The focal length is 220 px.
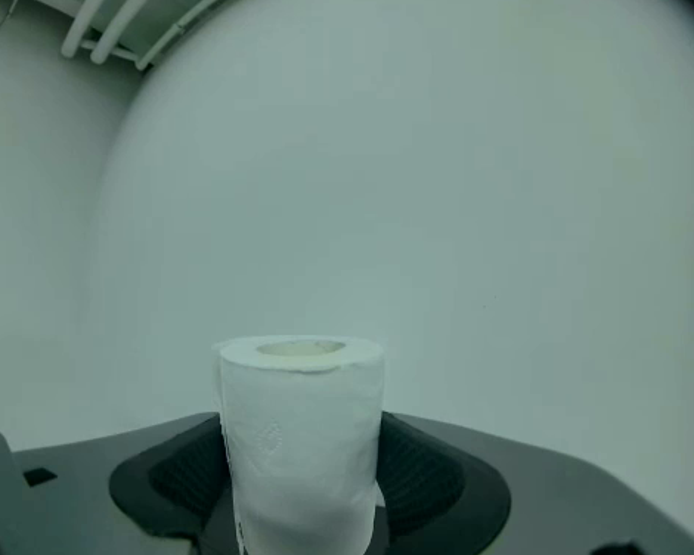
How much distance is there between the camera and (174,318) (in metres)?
0.23

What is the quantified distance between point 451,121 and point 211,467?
328 mm

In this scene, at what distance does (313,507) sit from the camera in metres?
0.06

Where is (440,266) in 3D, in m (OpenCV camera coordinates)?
(0.079, -0.010, 0.188)

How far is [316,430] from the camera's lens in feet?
0.20

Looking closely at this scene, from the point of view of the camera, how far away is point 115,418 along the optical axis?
0.21 meters

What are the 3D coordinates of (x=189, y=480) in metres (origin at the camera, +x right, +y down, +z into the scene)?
(-0.047, 0.063, 0.041)

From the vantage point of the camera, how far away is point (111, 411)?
0.720 feet

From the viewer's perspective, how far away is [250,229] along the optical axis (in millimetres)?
220

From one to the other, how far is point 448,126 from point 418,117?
3.2 cm

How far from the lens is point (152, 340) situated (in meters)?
0.23

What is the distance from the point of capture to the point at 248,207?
22.6 centimetres

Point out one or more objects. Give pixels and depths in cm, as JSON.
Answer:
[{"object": "roll", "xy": [300, 450], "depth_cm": 5.8}]
